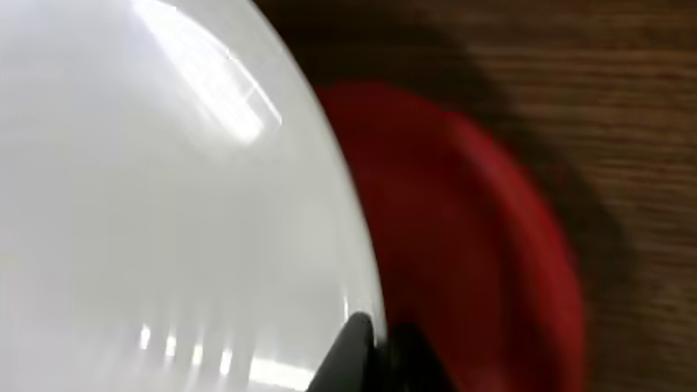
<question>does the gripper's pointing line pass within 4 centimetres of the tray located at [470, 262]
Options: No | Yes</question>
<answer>Yes</answer>
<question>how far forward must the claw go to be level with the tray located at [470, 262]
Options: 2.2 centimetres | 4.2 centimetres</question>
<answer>2.2 centimetres</answer>
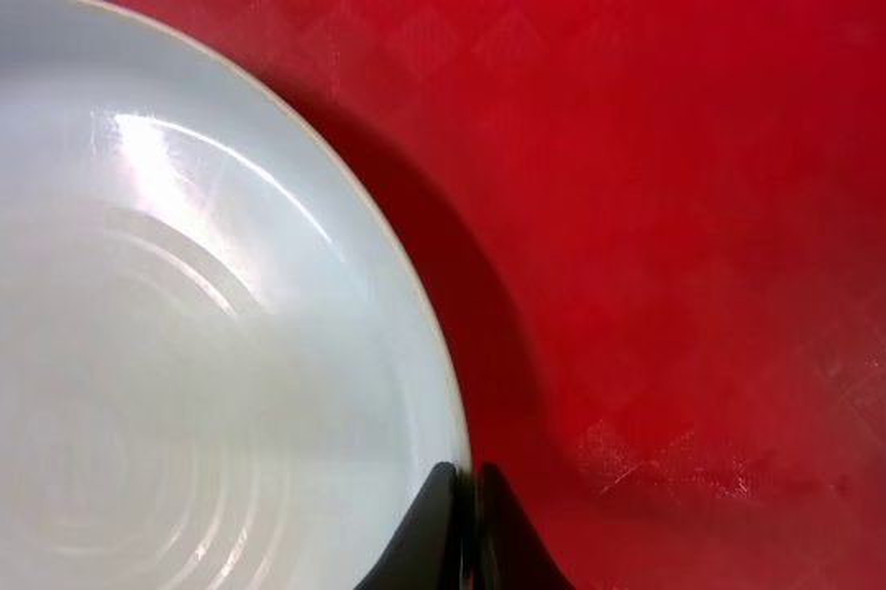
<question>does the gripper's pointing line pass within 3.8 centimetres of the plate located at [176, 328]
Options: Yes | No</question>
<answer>No</answer>
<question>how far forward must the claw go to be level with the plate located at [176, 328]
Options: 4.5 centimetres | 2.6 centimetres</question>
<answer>2.6 centimetres</answer>
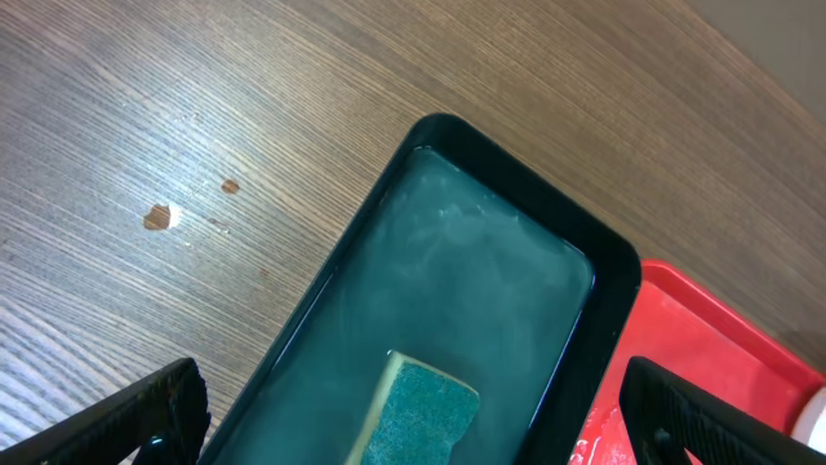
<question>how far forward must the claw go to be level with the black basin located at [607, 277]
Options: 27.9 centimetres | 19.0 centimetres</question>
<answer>19.0 centimetres</answer>
